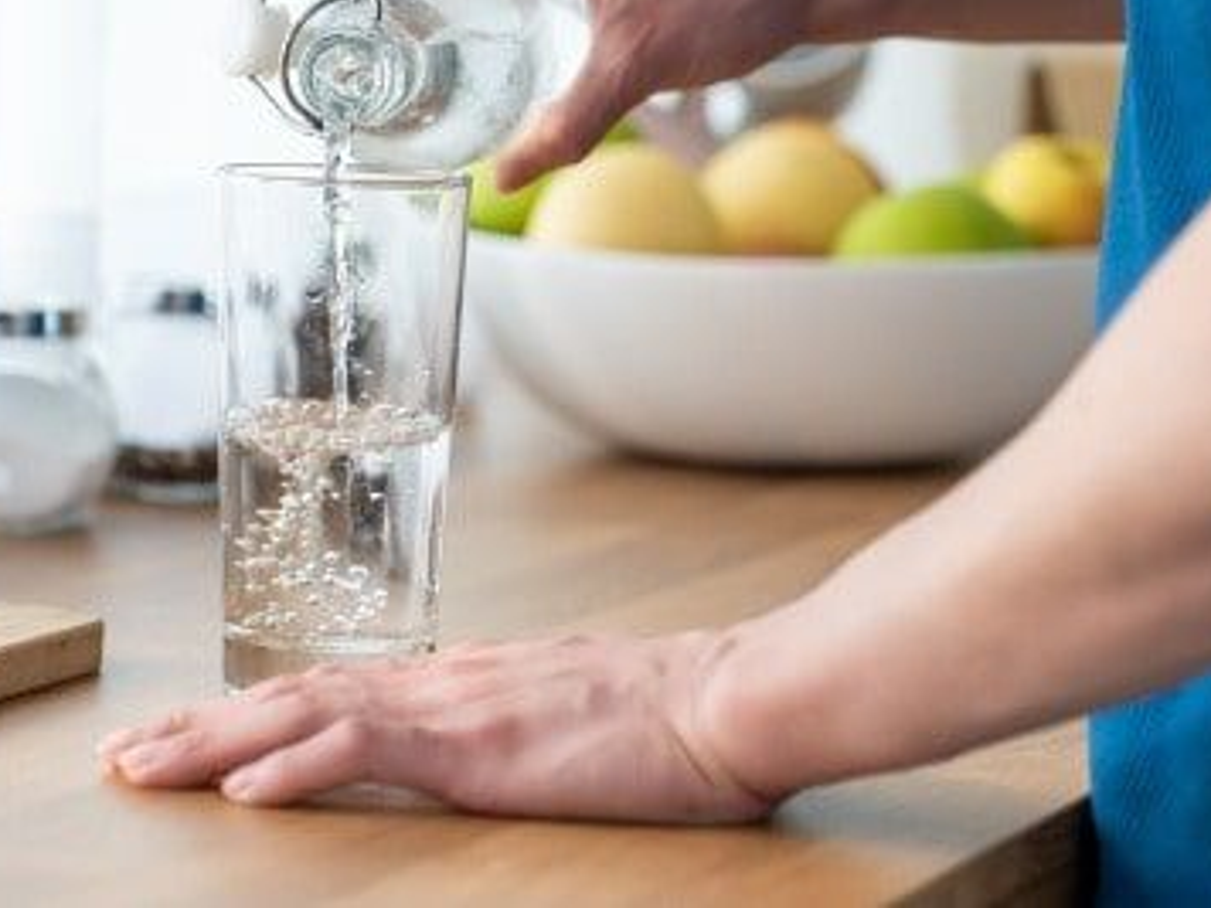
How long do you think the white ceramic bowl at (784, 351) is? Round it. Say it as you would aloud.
twenty-five centimetres
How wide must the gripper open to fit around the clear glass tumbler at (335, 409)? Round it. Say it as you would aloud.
seven centimetres
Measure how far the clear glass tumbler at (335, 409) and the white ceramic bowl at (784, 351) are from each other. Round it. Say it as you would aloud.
fifty-nine centimetres
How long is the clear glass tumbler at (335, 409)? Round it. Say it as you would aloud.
fifteen centimetres
